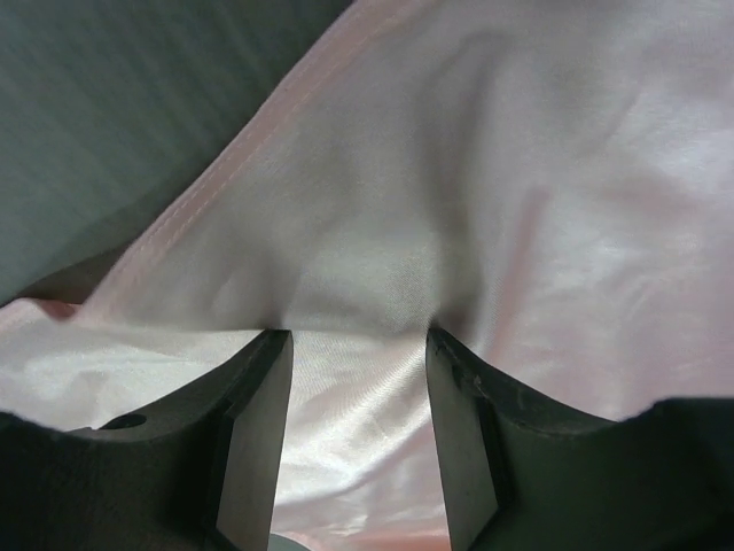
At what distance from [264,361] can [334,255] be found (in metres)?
0.033

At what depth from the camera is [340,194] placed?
109 mm

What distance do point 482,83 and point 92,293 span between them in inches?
4.89

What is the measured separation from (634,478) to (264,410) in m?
0.082

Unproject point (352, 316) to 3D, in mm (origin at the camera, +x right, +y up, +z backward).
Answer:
(-5, -12, -139)

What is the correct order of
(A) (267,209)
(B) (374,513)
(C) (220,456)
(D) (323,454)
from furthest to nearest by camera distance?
1. (B) (374,513)
2. (D) (323,454)
3. (A) (267,209)
4. (C) (220,456)

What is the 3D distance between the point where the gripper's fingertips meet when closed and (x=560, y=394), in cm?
8.8

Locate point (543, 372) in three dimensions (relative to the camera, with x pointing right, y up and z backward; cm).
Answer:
(6.5, -3.5, -16.6)

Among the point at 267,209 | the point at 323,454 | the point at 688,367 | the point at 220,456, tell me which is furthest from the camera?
the point at 323,454

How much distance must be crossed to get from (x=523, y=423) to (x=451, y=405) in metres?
0.040

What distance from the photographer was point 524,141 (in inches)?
4.04

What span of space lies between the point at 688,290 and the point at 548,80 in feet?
0.292

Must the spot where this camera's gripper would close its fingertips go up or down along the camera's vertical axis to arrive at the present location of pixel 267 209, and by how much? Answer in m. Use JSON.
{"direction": "up", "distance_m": 0.035}

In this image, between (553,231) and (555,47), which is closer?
(555,47)

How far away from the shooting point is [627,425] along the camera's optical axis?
0.135ft

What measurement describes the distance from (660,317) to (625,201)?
0.181ft

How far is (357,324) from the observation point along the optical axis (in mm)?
142

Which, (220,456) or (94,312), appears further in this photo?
(94,312)

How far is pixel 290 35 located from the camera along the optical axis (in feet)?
0.281

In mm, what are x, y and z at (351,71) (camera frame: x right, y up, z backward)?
(-3, 42, -90)

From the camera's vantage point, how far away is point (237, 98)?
9.4 cm

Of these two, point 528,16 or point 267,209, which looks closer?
point 528,16

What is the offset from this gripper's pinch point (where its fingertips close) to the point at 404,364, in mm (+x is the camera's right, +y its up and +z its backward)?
(16, -12, -8)

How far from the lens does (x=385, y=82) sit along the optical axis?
3.61 inches

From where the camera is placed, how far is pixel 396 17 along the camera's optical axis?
84 millimetres

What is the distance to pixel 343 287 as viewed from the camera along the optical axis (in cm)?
13.1

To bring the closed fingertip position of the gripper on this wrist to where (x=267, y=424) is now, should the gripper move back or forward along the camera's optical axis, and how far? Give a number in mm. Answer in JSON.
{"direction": "back", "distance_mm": 39}
